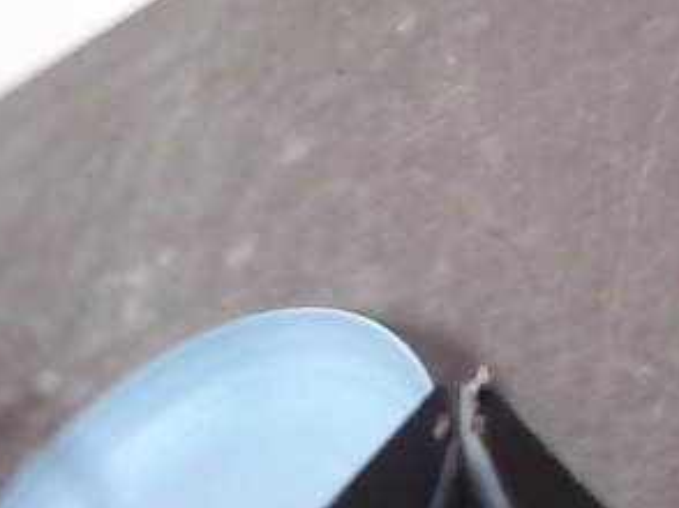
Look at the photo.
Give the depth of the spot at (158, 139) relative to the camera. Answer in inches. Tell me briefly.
The spot at (158, 139) sits 23.5 inches from the camera.
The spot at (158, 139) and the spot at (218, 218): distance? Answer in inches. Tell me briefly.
The distance separating the spot at (158, 139) and the spot at (218, 218) is roughly 5.1 inches.
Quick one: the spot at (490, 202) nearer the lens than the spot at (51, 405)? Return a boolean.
true
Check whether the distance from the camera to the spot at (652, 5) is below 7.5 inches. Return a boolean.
false
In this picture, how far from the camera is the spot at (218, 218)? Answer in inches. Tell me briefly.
The distance between the lens and the spot at (218, 218) is 19.1 inches.
